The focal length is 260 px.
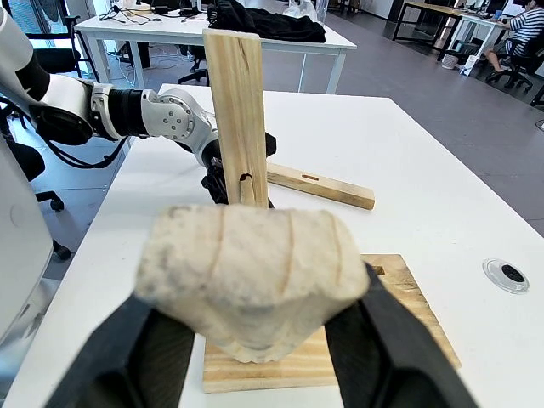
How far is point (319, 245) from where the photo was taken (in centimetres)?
6.3

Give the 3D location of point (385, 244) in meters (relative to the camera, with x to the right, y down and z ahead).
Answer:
(0.159, 0.026, 0.349)

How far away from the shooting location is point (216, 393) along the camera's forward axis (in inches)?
8.87

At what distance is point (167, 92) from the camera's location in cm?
34.1

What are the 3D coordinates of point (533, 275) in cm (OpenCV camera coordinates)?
(33.3, 6.3, 31.9)

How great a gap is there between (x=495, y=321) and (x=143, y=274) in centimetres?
36.3

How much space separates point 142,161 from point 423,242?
472 millimetres

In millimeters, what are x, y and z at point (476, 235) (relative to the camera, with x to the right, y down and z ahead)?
(297, 14, 367)

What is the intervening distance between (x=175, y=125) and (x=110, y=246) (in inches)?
6.96

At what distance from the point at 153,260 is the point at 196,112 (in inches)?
12.85

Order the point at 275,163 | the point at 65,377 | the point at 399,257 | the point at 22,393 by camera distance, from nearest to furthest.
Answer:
the point at 65,377, the point at 22,393, the point at 399,257, the point at 275,163

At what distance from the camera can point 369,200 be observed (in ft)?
1.266

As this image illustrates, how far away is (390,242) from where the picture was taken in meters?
0.352

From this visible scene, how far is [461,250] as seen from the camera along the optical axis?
1.135 ft

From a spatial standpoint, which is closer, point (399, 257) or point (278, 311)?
point (278, 311)

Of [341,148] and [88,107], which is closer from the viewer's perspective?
[88,107]

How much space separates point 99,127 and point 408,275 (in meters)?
0.424

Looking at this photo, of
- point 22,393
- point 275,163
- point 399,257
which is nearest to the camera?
point 22,393

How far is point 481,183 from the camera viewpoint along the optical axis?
1.470 ft

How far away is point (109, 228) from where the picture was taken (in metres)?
0.349

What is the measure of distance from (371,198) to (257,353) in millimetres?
346

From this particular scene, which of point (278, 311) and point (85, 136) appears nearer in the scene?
point (278, 311)

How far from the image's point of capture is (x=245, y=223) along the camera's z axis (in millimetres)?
63
